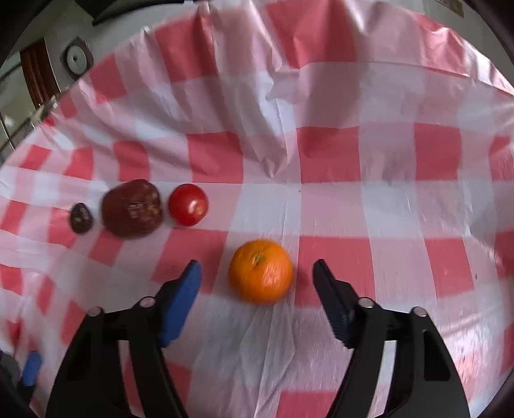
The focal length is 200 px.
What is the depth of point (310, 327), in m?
0.105
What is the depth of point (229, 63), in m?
0.108
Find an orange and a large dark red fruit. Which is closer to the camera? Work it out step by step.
Orange: at (261, 272), depth ~ 10.3 cm
Large dark red fruit: at (131, 208), depth ~ 14.7 cm
Depths: 10.3 < 14.7
Closer: orange
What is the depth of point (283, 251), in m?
0.114
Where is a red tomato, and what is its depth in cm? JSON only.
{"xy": [188, 204], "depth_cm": 15.3}
